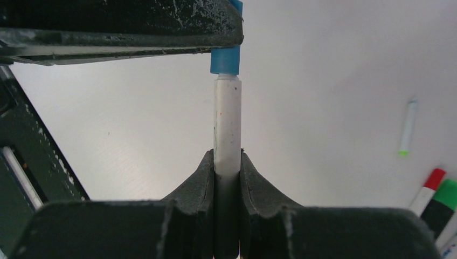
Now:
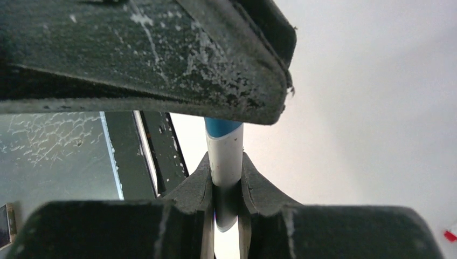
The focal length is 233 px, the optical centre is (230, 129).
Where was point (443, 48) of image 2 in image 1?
[351, 76]
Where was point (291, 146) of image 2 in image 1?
hidden
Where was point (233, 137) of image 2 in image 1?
moved
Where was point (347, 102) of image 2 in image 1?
[284, 140]
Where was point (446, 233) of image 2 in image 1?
hidden
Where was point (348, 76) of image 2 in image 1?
[279, 113]
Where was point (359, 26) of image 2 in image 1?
[278, 60]
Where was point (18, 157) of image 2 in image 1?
out of view
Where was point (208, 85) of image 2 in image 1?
moved
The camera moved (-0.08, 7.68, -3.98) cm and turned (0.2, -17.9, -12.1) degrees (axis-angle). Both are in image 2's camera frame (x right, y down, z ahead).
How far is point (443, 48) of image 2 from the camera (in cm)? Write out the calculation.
Match in image 1: (351, 76)
Lens distortion: small
Corrected for the turn = (351, 76) rotated by (-0.2, 17.9, 12.1) degrees = (477, 105)
Shift in y = 105 − 48 = 57 px
Pixels from centre = 105 − 129 = -24 px
Depth = (focal length × move down − pixels from centre × move ahead) ÷ shift = (233 × 7.68 − (-24) × (-3.98)) ÷ 57 = (1789.44 − 95.52) ÷ 57 = 1693.92 ÷ 57 = 29.7 cm
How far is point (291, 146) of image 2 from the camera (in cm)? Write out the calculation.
Match in image 1: hidden, so can't triangulate
Depth by eye ≈ 32.5 cm
